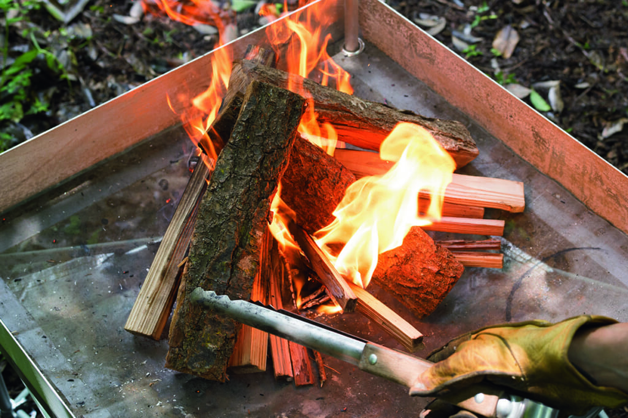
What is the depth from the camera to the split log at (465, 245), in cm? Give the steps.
Edge pixels: (437, 244), (501, 242)
Real span across the line of sight ≈ 24.8 cm
Apparent span = sqrt((501 - 437)^2 + (244 - 242)^2) = 64 px
Focal length ≈ 540 px
Depth = focal length * real span / apparent span = 540 * 24.8 / 64 = 209.2 cm
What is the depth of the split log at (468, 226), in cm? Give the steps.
Edge pixels: (422, 226), (503, 232)
Real span across the line of sight ≈ 32.5 cm
Apparent span = sqrt((503 - 422)^2 + (232 - 226)^2) = 81 px
Depth = focal length * real span / apparent span = 540 * 32.5 / 81 = 216.7 cm
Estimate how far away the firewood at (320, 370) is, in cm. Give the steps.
Edge pixels: (314, 349), (322, 387)
Real span across the line of sight ≈ 13.2 cm
Apparent span = sqrt((322 - 314)^2 + (387 - 349)^2) = 39 px
Depth = focal length * real span / apparent span = 540 * 13.2 / 39 = 182.8 cm
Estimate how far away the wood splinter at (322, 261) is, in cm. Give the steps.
Edge pixels: (289, 223), (354, 309)
Real span across the line of sight ≈ 37.9 cm
Apparent span = sqrt((354 - 289)^2 + (309 - 223)^2) = 108 px
Depth = focal length * real span / apparent span = 540 * 37.9 / 108 = 189.5 cm
